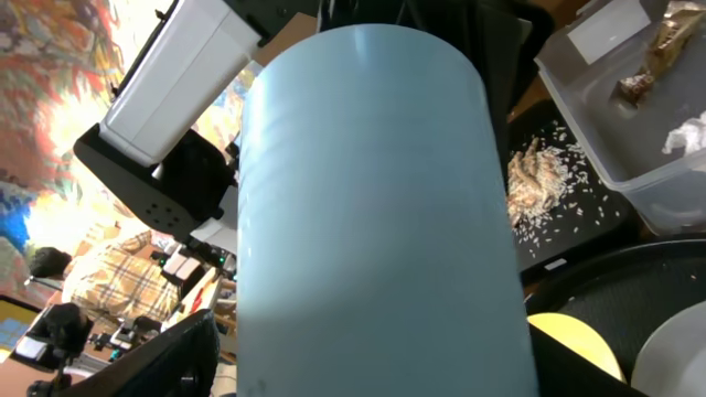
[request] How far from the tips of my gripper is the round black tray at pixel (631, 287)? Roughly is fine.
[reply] The gap is 39 centimetres.
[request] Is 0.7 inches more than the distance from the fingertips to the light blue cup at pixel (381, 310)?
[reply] No.
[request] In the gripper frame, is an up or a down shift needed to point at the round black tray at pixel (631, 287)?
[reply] It's down in the gripper's frame.
